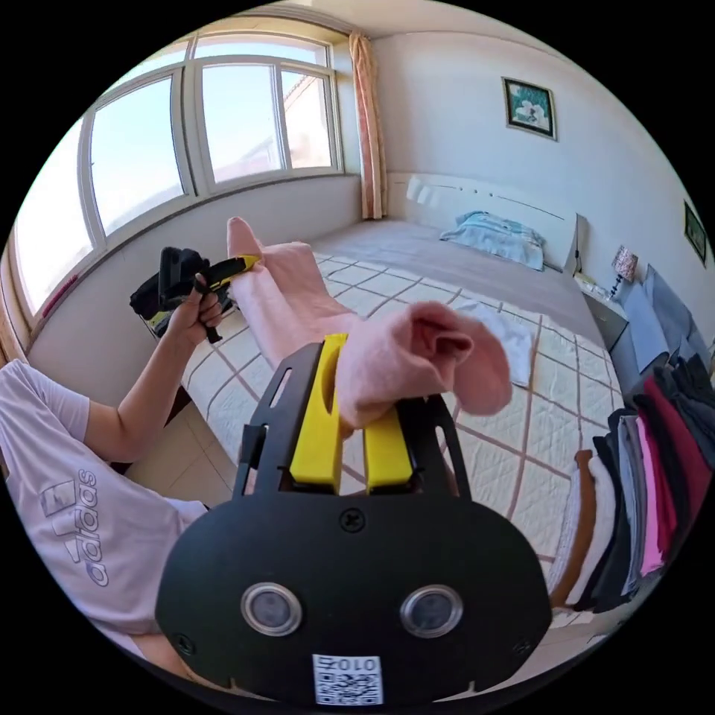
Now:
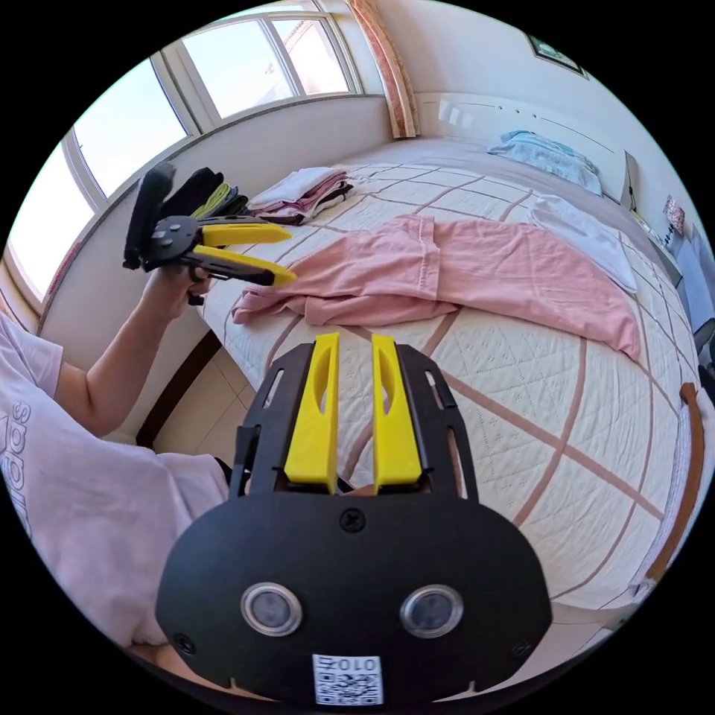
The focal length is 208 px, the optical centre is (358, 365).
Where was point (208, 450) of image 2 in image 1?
[174, 496]
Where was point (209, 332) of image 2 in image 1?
[181, 386]
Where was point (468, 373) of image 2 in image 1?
[353, 463]
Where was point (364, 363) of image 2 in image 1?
hidden
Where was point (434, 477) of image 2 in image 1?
on the gripper
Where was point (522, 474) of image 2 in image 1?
hidden
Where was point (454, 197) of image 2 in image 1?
[385, 311]
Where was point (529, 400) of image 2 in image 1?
hidden
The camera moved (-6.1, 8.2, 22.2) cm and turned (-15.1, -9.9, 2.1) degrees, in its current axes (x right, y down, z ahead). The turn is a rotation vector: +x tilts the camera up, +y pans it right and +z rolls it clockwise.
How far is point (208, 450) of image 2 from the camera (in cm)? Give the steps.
Same point in image 1: (174, 496)
Lens distortion: too large to triangulate
Estimated depth ≈ 101.7 cm
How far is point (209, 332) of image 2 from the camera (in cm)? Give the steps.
Same point in image 1: (181, 386)
Lens distortion: too large to triangulate
Estimated depth ≈ 129.6 cm
